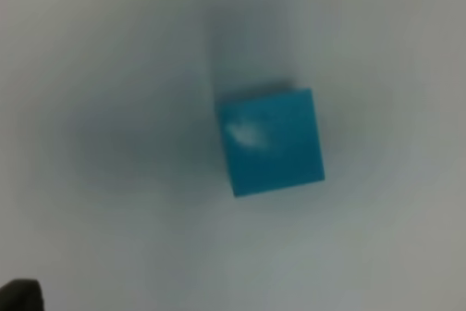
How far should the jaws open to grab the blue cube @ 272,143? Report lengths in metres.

approx. 0.041 metres

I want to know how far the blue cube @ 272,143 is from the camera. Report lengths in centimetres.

approx. 23.8 centimetres

